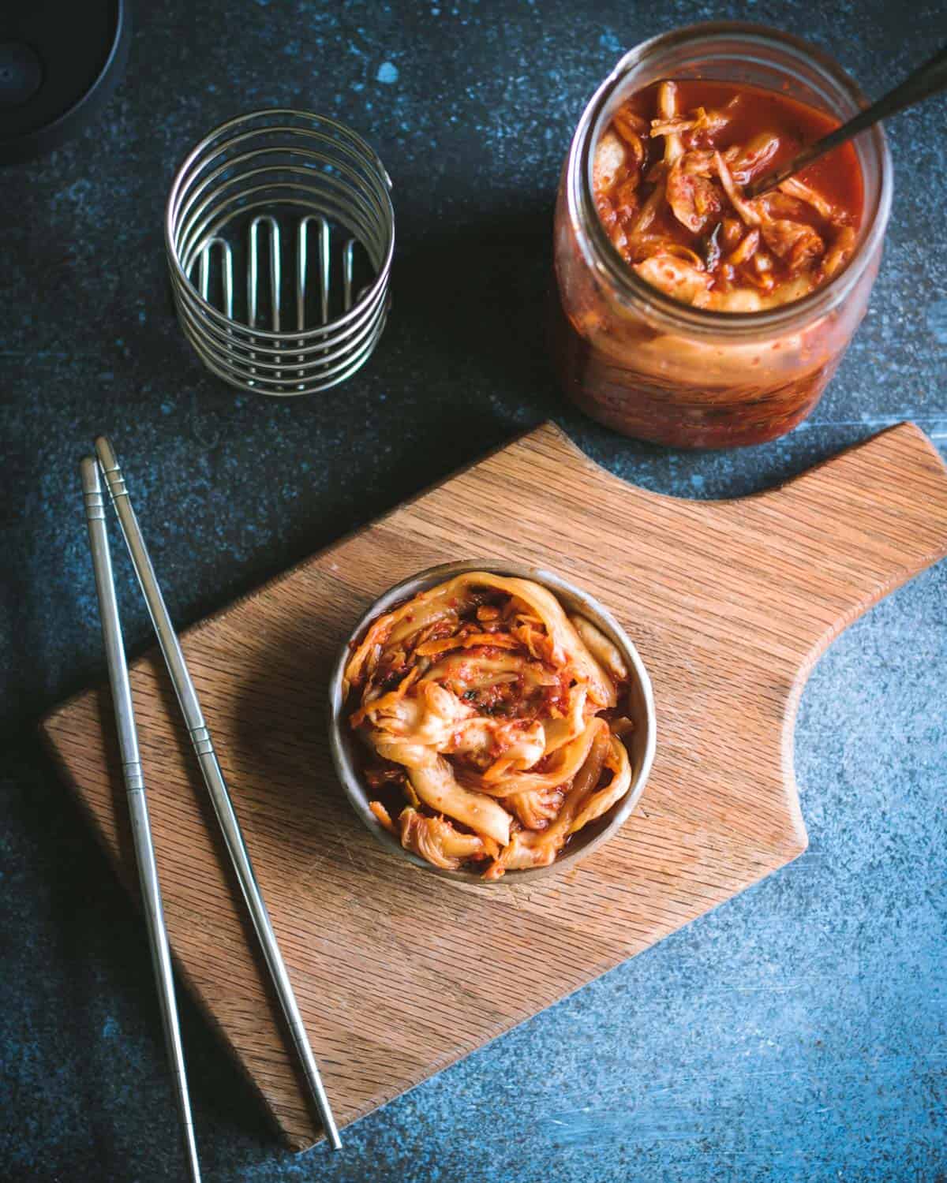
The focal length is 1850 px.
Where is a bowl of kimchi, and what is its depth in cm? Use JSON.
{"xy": [490, 721], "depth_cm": 50.4}
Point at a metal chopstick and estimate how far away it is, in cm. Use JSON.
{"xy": [215, 778], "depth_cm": 53.9}
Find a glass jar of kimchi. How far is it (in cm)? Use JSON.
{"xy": [705, 250], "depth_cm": 50.3}
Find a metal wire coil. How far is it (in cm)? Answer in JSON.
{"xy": [264, 206], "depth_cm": 58.1}
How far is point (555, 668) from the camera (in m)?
0.509
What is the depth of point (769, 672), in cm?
55.5
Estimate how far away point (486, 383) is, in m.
0.578
